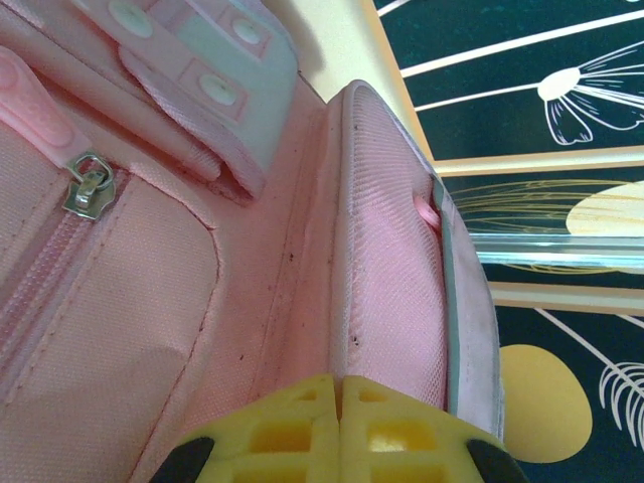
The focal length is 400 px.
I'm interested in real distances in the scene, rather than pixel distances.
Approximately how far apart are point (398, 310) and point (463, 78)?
31.3cm

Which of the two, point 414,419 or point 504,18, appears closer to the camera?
point 414,419

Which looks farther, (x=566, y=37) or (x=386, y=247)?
(x=566, y=37)

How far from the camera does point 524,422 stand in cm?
63.4

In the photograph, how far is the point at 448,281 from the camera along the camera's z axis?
7.23 inches

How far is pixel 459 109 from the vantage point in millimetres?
419

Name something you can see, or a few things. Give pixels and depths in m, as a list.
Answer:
- bag [383,251]: 0.151 m

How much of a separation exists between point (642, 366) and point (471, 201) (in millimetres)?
359

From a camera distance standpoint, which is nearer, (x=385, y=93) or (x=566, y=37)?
(x=566, y=37)

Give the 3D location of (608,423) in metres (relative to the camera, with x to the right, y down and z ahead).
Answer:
(0.433, 0.270, 0.592)

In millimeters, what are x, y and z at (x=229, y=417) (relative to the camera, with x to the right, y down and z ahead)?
(-16, 30, 69)

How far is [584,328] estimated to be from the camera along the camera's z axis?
0.643 m

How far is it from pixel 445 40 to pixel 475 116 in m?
0.112

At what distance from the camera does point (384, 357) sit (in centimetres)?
13.3

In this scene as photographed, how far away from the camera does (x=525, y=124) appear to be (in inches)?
16.74

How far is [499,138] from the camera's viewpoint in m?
0.456

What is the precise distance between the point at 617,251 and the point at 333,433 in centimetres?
75.5

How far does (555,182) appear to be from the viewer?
20.63 inches
